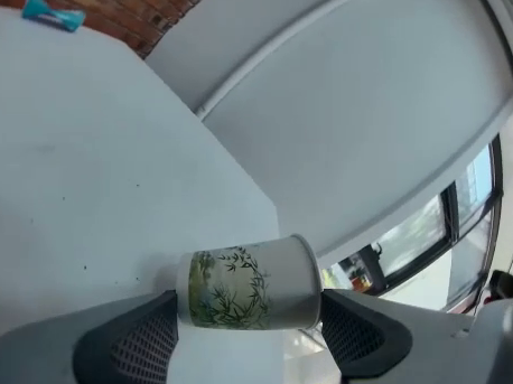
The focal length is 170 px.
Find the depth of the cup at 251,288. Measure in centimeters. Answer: 6.6 centimeters.
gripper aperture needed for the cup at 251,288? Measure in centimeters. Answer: 3.9 centimeters.
